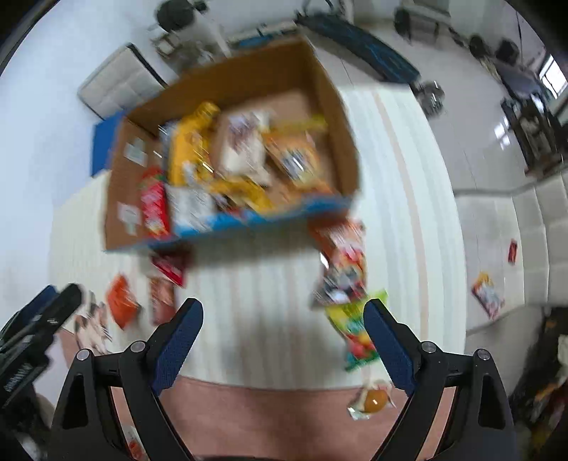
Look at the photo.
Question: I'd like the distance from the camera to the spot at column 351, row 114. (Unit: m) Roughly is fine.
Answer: 0.30

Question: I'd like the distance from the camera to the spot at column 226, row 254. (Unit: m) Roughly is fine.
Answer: 0.31

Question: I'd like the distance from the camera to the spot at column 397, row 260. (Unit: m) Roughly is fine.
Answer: 0.26

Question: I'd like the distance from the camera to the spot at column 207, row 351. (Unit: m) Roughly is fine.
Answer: 0.30

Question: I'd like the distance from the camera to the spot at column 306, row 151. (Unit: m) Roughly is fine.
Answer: 0.25

